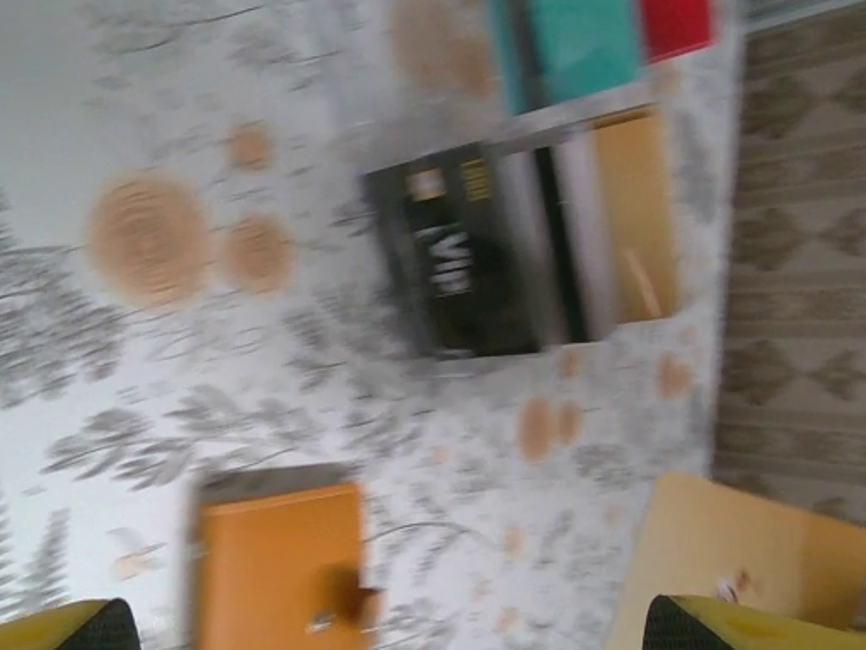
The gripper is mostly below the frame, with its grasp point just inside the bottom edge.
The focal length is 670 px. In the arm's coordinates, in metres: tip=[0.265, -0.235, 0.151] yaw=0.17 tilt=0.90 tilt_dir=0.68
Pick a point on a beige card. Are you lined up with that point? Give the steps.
Beige card: at (715, 541)
Where the gripper would land if it went straight down: (23, 491)
Offset right in the picture ≈ 0.102 m
Offset up in the picture ≈ -0.009 m
Picture right, in the arm's axes = (cos(yaw), sin(yaw)) = (cos(0.17), sin(0.17)) = (0.986, 0.169)
Picture up, in the arm's axes = (-sin(yaw), cos(yaw)) = (-0.169, 0.986)
Move = offset right × picture right + offset up × picture up = 0.102 × (0.986, 0.169) + (-0.009) × (-0.169, 0.986) = (0.102, 0.008) m
Target = tip + move = (0.265, -0.235) + (0.102, 0.008) = (0.367, -0.227) m
Distance to move = √(0.102² + 0.008²) = 0.102 m
Lined up (within 0.02 m)? 0.102 ≥ 0.02, so no
